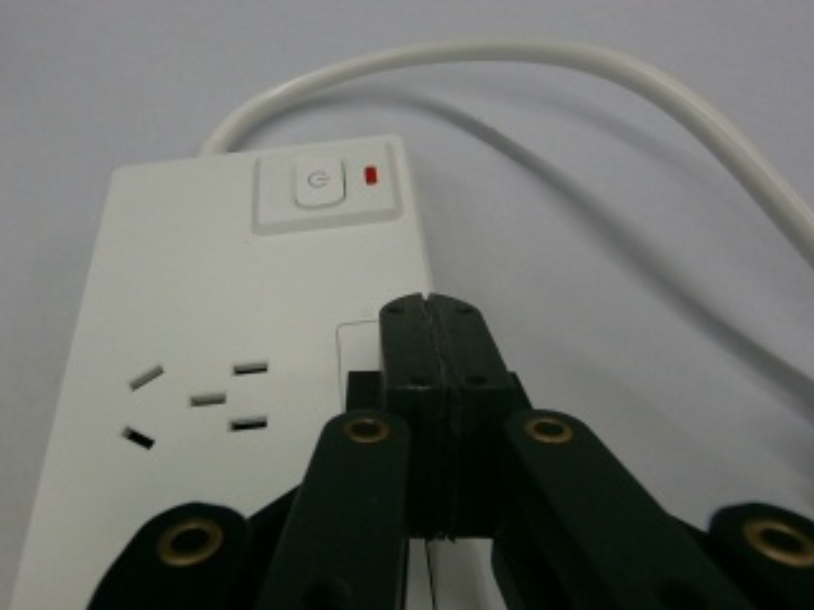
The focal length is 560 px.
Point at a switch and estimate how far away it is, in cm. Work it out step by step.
Location: (321, 171)
Edges: (296, 183), (344, 183)
Size in pixels = 344 - 296 = 48 px
True size ≈ 1.3 cm
Depth = focal length * true size / size in pixels = 560 * 1.3 / 48 = 15.2 cm
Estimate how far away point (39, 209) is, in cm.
18.5
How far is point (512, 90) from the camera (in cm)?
20.0
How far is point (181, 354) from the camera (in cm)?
12.3
